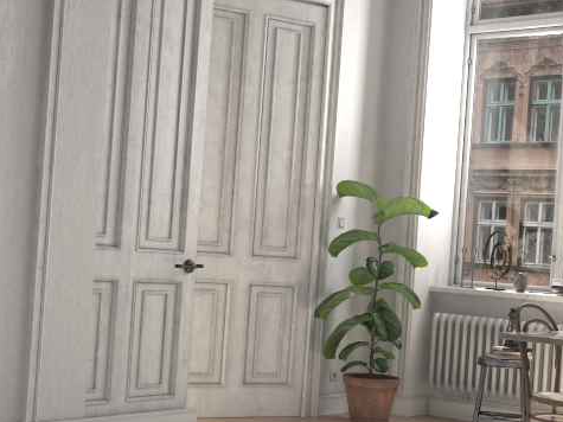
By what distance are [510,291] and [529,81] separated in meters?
1.52

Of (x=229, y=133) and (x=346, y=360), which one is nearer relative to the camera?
(x=229, y=133)

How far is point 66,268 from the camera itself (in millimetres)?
5617

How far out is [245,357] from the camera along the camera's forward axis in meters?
6.97

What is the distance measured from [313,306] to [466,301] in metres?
1.15

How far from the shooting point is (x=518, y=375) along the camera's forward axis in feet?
22.8

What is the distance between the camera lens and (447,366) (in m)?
7.33

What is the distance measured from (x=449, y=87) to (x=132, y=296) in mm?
3070

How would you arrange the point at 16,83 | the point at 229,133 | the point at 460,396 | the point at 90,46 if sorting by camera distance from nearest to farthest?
1. the point at 16,83
2. the point at 90,46
3. the point at 229,133
4. the point at 460,396

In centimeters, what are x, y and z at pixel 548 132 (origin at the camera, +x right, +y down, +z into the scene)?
(190, -56, 742)

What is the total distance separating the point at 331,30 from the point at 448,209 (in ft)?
5.28

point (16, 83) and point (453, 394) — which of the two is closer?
point (16, 83)

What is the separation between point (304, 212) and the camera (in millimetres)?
7143

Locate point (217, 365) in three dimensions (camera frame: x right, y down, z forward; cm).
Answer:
(-42, 101, 688)

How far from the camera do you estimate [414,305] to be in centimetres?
706

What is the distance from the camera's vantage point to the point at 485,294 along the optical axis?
7303 millimetres

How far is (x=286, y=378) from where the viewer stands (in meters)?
7.10

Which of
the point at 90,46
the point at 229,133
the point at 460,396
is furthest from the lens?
the point at 460,396

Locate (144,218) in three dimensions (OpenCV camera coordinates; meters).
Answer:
(-0.78, 0.05, 6.07)

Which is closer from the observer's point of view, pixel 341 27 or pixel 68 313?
pixel 68 313

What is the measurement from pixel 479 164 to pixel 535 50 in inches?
35.9

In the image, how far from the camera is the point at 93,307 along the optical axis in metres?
5.80

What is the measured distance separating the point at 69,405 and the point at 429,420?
2.77 m
